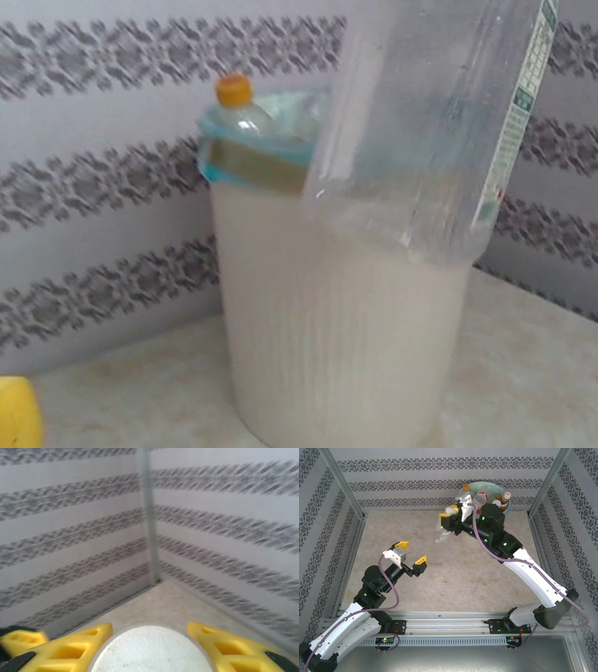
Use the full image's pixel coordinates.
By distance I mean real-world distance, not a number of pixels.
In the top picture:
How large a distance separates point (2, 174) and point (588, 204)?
0.74m

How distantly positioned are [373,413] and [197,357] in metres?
0.26

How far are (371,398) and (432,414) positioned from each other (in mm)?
97

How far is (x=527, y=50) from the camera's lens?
0.390 ft

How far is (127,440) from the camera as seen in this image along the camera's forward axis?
570 mm

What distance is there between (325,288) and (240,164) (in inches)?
4.50

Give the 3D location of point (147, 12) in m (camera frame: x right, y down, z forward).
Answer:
(-0.162, -0.226, 0.621)

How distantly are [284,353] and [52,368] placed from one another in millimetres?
324

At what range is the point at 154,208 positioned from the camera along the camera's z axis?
2.293 ft

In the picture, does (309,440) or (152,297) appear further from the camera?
(152,297)

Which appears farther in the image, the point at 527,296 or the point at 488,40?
the point at 527,296

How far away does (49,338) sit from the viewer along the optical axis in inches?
26.27

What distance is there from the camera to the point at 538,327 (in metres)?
0.75

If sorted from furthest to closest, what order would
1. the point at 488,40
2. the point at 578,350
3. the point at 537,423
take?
the point at 578,350 → the point at 537,423 → the point at 488,40

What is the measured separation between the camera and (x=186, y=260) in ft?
2.45

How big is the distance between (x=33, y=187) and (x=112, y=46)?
0.17 m

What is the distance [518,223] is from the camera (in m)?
0.90

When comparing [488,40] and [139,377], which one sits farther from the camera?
[139,377]

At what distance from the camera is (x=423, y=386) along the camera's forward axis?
0.53 m

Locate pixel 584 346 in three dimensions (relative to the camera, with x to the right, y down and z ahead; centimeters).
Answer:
(35.2, 15.1, 70.9)

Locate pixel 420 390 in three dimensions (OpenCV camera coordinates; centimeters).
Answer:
(10.9, 14.9, 52.5)

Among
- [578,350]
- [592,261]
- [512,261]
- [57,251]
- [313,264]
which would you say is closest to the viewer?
[313,264]

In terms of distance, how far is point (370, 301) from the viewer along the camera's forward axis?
45.7 cm
